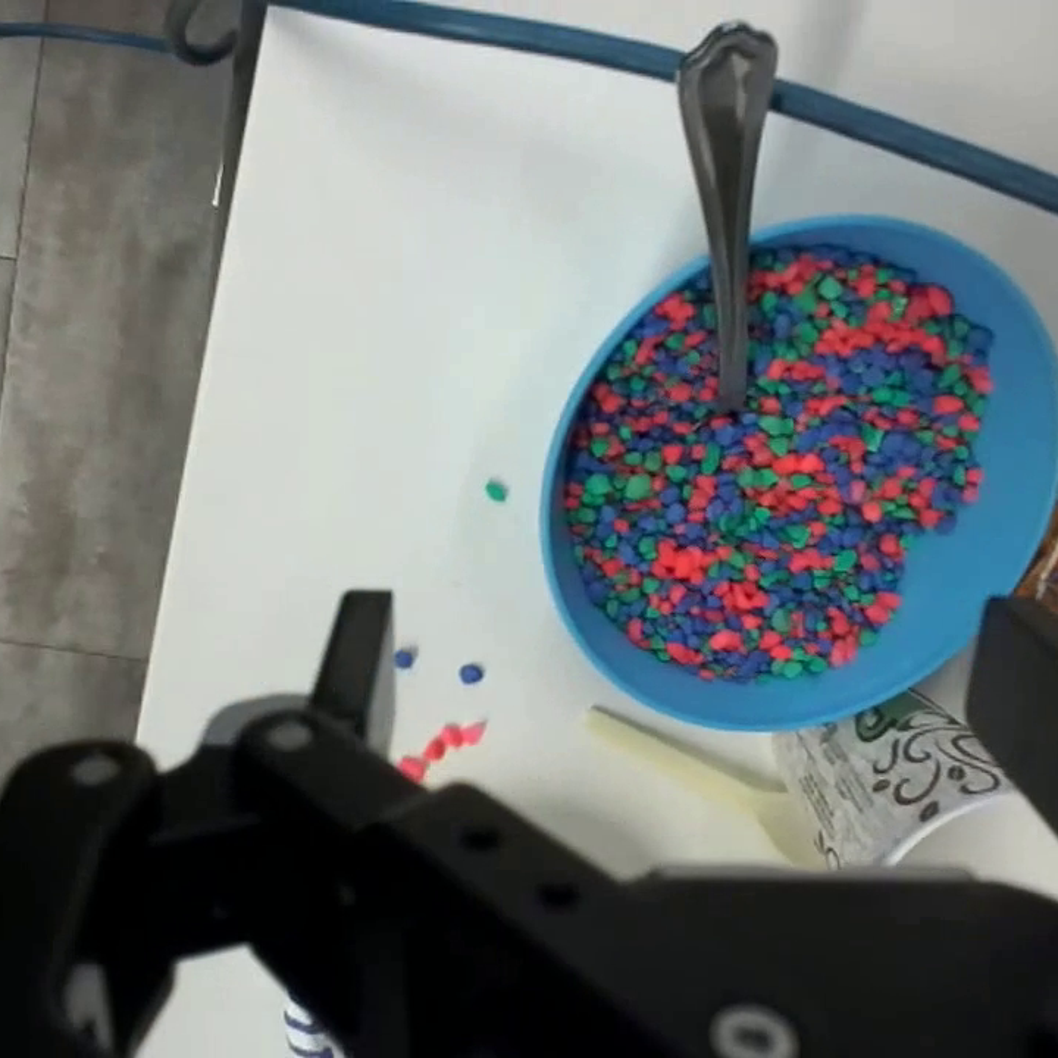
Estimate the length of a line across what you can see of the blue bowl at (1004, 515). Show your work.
Actual size: about 17.3 cm
Opposite edges: (627, 694), (974, 251)
Apparent size = sqrt((974 - 627)^2 + (694 - 251)^2) = 563 px
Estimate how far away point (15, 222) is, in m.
1.144
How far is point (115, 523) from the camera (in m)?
1.293
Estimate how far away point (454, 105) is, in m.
0.343
